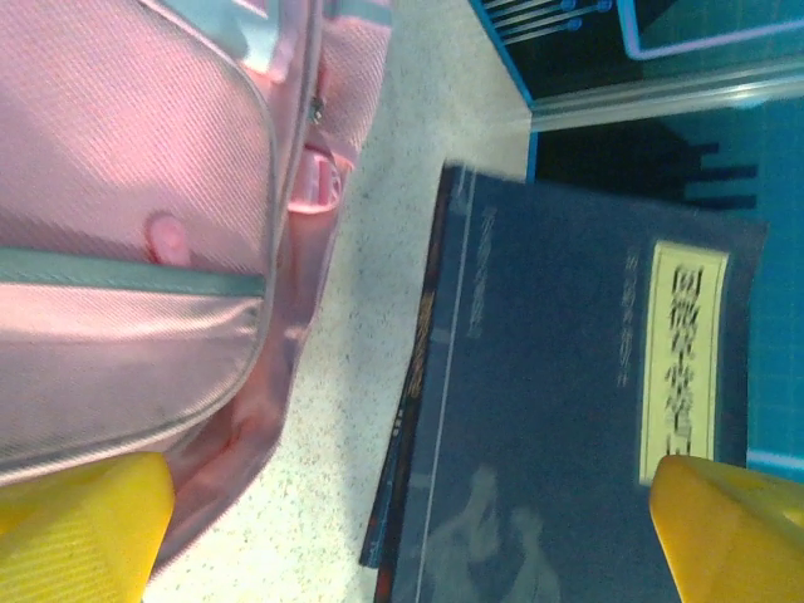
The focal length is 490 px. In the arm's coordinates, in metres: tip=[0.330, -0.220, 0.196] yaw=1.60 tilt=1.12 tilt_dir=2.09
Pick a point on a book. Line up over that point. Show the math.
Book: pixel (553, 416)
Going straight down, the gripper lands at: (100, 408)
Error right in the picture ≈ 0.098 m
Error up in the picture ≈ -0.010 m
Picture right, in the arm's axes = (cos(yaw), sin(yaw)) = (cos(1.60), sin(1.60)) = (-0.029, 1.000)
Picture up, in the arm's axes = (-sin(yaw), cos(yaw)) = (-1.000, -0.029)
Move = error right × picture right + error up × picture up = 0.098 × (-0.029, 1.000) + (-0.010) × (-1.000, -0.029) = (0.007, 0.098) m
Target = tip + move = (0.330, -0.220) + (0.007, 0.098) = (0.337, -0.122) m
Length of the move = √(0.007² + 0.098²) = 0.098 m
Lined up before the move (within 0.02 m)? 0.098 ≥ 0.02, so no
